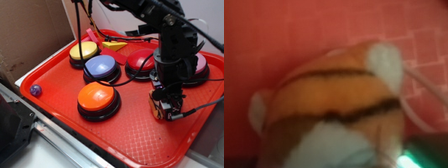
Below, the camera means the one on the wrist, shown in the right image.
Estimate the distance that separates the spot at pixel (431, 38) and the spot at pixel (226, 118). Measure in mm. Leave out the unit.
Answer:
56
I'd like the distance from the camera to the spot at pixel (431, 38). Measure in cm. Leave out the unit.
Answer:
7.3
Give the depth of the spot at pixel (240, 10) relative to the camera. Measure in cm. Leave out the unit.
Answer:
6.7
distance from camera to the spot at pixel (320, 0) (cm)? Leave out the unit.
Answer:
6.9
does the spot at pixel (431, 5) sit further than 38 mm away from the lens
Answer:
yes
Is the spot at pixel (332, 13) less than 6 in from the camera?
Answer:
yes
